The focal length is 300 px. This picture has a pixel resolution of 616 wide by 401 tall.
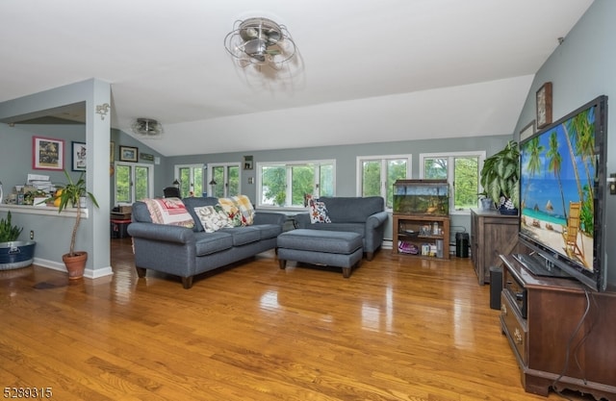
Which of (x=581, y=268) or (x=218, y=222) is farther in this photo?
(x=218, y=222)

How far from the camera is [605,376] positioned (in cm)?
133

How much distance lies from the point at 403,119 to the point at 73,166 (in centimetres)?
566

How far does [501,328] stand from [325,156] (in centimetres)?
405

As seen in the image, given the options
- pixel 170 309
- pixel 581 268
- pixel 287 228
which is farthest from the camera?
pixel 287 228

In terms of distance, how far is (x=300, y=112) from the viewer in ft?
15.3

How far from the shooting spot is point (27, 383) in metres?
1.49

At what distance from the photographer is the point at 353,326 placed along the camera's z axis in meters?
2.13

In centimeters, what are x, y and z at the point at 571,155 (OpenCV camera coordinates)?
(126, -22, 142)

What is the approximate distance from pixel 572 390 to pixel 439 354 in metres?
0.60

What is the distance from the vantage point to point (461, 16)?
2.11 m

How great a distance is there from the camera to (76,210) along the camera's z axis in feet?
11.2

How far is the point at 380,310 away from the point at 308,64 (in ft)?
7.81

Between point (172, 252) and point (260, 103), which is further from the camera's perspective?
point (260, 103)

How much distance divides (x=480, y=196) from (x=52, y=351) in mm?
4935

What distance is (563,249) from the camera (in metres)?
1.48

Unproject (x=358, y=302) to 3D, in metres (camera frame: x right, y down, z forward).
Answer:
(0.44, 0.89, 2.60)

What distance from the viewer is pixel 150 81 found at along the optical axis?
3453mm

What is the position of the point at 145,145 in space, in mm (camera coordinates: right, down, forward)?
(-3638, -1231, 6668)

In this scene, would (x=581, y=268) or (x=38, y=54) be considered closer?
(x=581, y=268)

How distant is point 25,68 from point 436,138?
5267mm

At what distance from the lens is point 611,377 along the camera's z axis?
1.33 metres

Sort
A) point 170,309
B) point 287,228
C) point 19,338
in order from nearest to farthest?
point 19,338, point 170,309, point 287,228
